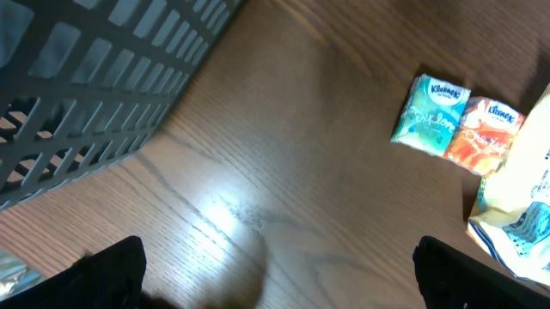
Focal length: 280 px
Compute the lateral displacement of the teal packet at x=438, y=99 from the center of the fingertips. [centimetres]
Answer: From here, 16.4 centimetres right.
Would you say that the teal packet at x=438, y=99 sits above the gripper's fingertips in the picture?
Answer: Yes.
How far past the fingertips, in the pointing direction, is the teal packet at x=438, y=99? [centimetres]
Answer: Roughly 20.7 centimetres.
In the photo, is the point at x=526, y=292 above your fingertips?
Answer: No.
